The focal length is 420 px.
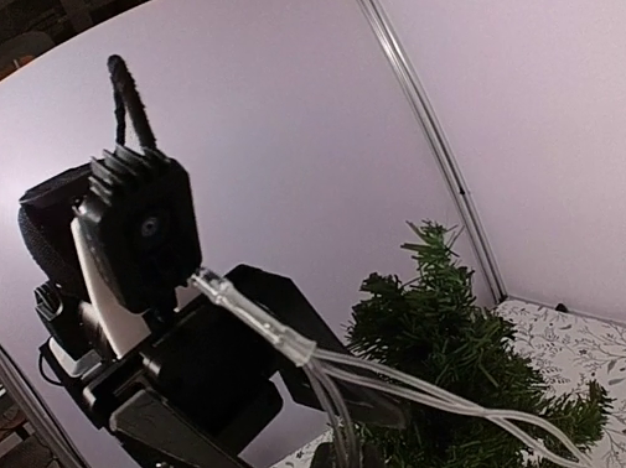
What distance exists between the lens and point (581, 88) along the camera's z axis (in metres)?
0.512

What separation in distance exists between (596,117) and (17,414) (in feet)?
4.063

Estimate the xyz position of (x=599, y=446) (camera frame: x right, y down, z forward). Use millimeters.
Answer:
(387, 291, 432)

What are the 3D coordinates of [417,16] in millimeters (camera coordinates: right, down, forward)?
(202, -436, 751)

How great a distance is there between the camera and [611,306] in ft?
2.117

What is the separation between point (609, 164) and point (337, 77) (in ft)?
1.804

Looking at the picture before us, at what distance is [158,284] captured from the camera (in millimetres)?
140

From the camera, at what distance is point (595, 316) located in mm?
702

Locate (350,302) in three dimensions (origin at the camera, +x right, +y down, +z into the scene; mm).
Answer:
(77, 143, 870)

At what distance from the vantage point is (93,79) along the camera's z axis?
69.2cm

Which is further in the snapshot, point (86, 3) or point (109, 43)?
point (86, 3)

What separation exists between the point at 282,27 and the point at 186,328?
0.780 metres

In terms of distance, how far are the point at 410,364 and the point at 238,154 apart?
24.00 inches

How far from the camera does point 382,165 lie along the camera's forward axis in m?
0.877

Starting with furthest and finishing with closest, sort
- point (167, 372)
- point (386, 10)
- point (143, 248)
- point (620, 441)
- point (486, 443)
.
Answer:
1. point (386, 10)
2. point (620, 441)
3. point (486, 443)
4. point (167, 372)
5. point (143, 248)

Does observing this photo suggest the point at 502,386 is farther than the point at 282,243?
No

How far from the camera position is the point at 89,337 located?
9.33 inches

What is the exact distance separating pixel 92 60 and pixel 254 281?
2.392 feet

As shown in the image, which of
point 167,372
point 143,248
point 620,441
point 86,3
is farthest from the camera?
point 86,3

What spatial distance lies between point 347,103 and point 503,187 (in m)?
0.365

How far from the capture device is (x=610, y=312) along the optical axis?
0.655m

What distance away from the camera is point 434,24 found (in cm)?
72.3

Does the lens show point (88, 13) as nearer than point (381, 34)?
No
